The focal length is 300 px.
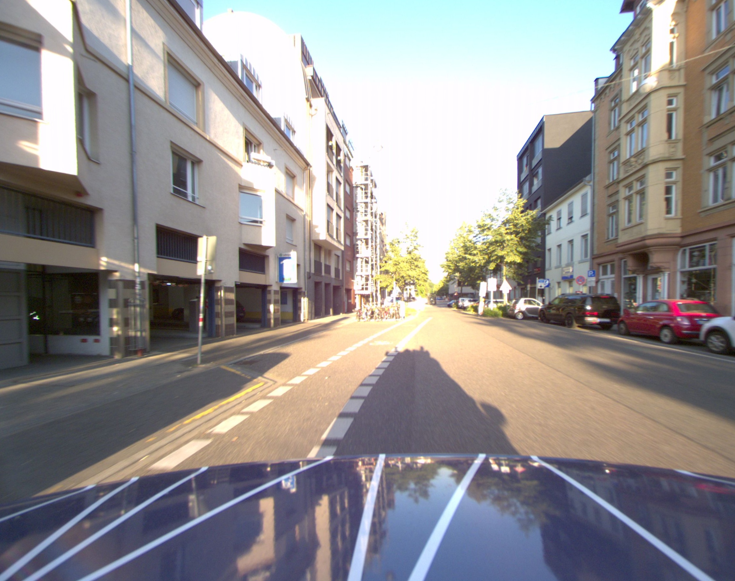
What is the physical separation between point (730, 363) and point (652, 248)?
9046 mm

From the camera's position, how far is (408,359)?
326 inches

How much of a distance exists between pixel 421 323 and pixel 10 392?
16054 mm

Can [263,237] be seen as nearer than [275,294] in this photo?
Yes

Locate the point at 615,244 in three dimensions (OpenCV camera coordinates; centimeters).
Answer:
(1595, -296, 1838)

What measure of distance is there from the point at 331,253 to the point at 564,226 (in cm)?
2051

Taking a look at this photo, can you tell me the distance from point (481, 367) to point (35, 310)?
40.8 feet

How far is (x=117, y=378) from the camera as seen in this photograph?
263 inches

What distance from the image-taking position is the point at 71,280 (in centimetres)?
866

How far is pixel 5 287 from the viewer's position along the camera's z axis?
7046mm

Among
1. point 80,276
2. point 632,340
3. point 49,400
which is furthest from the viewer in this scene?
point 632,340

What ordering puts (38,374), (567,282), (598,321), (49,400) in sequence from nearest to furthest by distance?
(49,400), (38,374), (598,321), (567,282)

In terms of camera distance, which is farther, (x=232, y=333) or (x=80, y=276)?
(x=232, y=333)

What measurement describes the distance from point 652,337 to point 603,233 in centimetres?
1281

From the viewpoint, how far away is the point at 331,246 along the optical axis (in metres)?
23.8

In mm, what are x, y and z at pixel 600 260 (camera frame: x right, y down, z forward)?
(16225, -2072, 19838)

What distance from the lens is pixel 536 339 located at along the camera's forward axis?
10907 mm

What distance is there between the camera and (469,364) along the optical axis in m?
7.46

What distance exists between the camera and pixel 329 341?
11988mm

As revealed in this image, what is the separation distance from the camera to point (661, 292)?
14059 millimetres

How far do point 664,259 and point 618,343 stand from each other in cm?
748

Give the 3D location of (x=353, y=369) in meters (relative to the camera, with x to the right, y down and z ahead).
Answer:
(-0.32, 1.91, 7.10)
